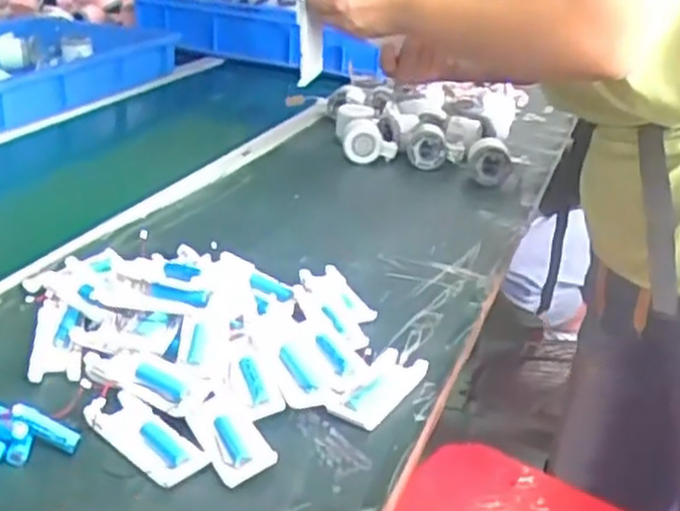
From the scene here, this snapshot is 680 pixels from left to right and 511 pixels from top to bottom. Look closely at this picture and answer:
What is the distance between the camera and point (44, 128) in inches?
46.56

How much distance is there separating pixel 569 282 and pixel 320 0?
967 millimetres

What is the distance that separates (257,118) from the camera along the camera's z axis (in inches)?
61.81

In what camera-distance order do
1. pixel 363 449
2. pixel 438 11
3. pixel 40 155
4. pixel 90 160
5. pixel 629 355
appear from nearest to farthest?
pixel 363 449 < pixel 438 11 < pixel 629 355 < pixel 40 155 < pixel 90 160

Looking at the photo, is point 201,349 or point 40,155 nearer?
point 201,349

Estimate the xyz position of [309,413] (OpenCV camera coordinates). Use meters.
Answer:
(-0.023, 0.123, 0.615)

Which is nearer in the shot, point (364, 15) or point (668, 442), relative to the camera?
point (364, 15)

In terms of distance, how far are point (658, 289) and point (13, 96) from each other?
3.041ft

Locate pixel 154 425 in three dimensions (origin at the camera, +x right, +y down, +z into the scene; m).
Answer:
(-0.135, 0.124, 0.577)

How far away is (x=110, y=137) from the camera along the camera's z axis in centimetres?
142.9

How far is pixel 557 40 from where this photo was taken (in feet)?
2.252

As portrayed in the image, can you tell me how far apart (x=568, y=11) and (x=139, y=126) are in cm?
104.7

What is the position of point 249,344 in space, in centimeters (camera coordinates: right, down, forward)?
(-7.5, 7.3, 65.8)

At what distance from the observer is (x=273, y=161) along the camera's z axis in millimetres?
1124

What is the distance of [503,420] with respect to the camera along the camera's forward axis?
1617 millimetres

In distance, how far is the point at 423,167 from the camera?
46.65 inches

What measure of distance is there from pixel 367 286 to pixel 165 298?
0.243 m

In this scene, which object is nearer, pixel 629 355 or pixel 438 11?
pixel 438 11

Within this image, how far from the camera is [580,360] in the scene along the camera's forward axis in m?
1.037

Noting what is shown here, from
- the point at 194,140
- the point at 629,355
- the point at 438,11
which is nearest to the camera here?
the point at 438,11

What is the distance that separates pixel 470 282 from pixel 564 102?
210 mm

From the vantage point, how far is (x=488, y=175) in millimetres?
1144

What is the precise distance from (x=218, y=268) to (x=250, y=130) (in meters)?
0.860
